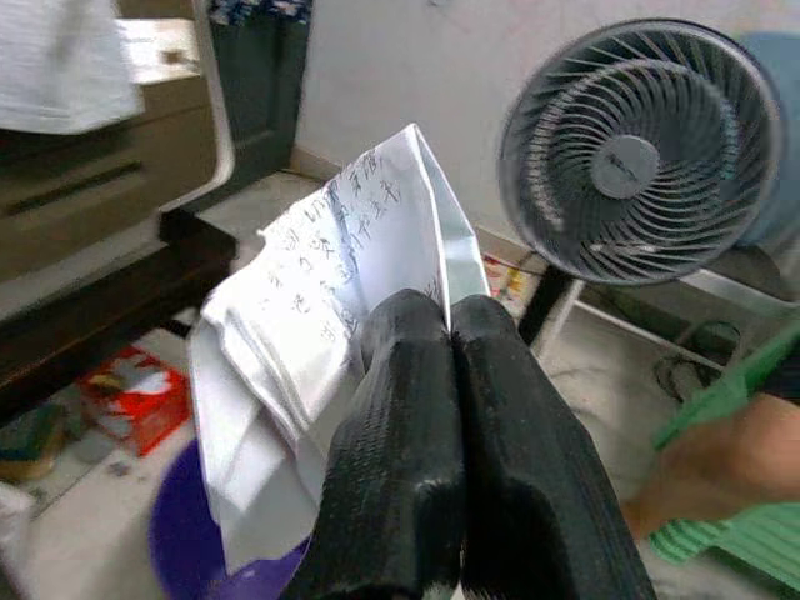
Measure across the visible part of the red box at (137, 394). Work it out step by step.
Real span ~ 15.0 cm
Endpoints: (100, 427), (169, 368)
Span in the image = sqrt((169 - 100)**2 + (427 - 368)**2) = 91 px
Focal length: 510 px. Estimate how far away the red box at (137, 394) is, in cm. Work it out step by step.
Depth = focal length * real span / span in the image = 510 * 15.0 / 91 = 84.1 cm
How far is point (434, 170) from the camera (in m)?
0.121
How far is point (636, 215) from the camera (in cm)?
52.8
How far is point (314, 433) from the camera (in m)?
0.113
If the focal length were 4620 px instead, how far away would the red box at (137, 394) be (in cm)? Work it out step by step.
Depth = focal length * real span / span in the image = 4620 * 15.0 / 91 = 761.5 cm
